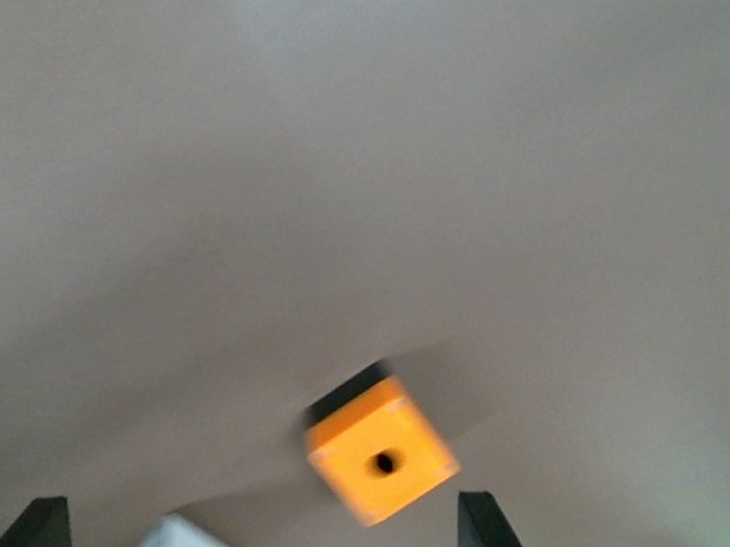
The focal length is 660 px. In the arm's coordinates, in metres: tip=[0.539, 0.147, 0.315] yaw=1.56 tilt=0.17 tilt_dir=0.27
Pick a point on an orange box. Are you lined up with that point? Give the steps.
Orange box: pixel (374, 447)
Going straight down, the gripper lands at: (265, 226)
Error right in the image ≈ 0.072 m
Error up in the image ≈ -0.146 m
Image right, in the arm's axes = (cos(yaw), sin(yaw)) = (cos(1.56), sin(1.56)) = (0.011, 1.000)
Image up, in the arm's axes = (-sin(yaw), cos(yaw)) = (-1.000, 0.011)
Move = error right × image right + error up × image up = 0.072 × (0.011, 1.000) + (-0.146) × (-1.000, 0.011) = (0.147, 0.070) m
Goal = tip + move = (0.539, 0.147) + (0.147, 0.070) = (0.686, 0.217) m
Distance to move = √(0.147² + 0.070²) = 0.163 m
Lined up (within 0.02 m)? 0.163 ≥ 0.02, so no
